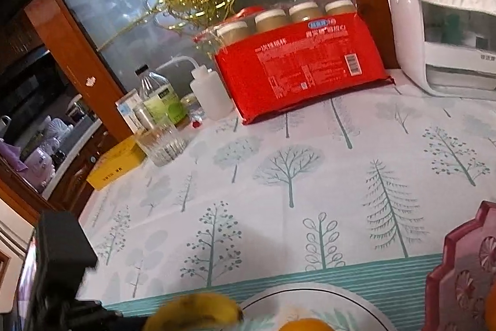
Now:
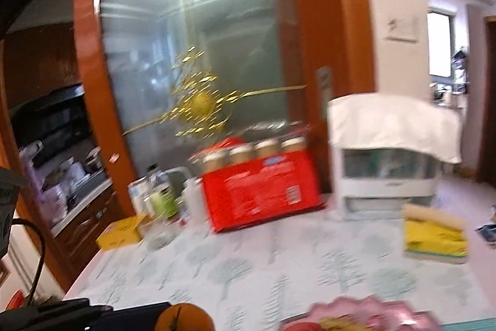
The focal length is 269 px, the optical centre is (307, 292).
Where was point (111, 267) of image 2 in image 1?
[110, 205]
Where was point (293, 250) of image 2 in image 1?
[375, 130]
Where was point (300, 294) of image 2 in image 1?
[414, 188]
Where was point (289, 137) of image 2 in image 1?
[332, 0]
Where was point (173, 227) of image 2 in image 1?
[184, 133]
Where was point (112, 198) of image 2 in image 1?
[105, 138]
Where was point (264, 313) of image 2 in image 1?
[367, 220]
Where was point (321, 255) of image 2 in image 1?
[418, 136]
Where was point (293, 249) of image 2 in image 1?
[374, 128]
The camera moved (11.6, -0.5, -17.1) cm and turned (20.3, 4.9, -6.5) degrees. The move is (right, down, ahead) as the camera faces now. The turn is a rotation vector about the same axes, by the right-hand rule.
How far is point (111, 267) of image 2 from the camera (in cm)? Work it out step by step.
Same point in image 1: (110, 205)
Lens distortion: too large to triangulate
Depth ≈ 61.3 cm
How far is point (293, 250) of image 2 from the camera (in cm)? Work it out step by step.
Same point in image 1: (375, 130)
Lens distortion: too large to triangulate
Depth ≈ 56.8 cm
